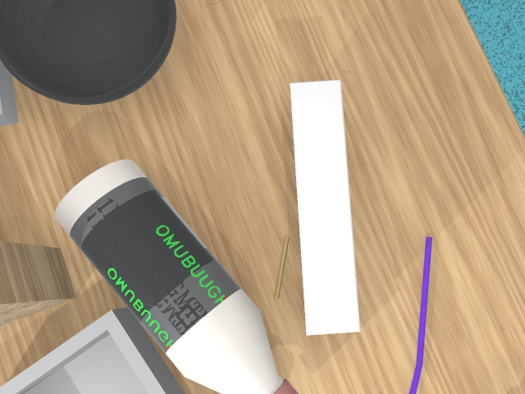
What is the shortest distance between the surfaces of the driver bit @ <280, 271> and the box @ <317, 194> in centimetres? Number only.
0.8
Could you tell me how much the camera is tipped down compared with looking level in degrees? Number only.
81
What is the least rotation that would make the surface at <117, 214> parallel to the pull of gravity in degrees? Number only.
79
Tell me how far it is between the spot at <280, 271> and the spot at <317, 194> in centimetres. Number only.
8.0
